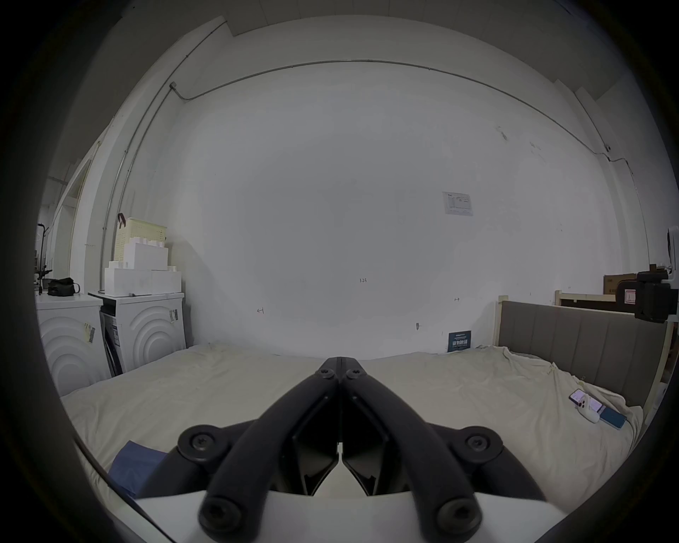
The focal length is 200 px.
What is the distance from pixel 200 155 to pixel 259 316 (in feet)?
4.976

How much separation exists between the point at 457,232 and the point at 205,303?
1.812 m

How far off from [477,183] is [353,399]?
5.372 ft

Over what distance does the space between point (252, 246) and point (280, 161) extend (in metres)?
0.643

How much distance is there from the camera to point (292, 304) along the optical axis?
3.921ft

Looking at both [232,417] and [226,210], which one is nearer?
[232,417]

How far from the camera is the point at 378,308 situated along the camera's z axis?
1165mm

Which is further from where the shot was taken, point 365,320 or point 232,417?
point 365,320

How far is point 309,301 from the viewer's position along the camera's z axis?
119.0 cm

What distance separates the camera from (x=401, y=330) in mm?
1149

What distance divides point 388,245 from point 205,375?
1.205m

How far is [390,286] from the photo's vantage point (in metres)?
1.168

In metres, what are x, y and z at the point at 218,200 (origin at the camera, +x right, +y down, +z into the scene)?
(-0.909, -0.537, 1.265)

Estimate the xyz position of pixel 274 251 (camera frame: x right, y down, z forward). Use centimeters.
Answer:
(-41.1, -13.1, 121.8)

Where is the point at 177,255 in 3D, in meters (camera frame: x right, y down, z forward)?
(-1.316, -0.139, 1.272)

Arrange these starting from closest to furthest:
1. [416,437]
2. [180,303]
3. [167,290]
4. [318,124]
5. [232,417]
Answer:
[416,437] → [232,417] → [167,290] → [180,303] → [318,124]

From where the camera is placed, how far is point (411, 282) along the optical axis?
1162 mm

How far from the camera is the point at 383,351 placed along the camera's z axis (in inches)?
45.15

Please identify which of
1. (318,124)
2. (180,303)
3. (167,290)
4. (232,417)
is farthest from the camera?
(318,124)

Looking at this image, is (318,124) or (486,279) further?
(318,124)

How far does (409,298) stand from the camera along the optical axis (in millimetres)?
1158

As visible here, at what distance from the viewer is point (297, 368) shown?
0.937 m

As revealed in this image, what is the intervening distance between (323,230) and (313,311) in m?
0.498
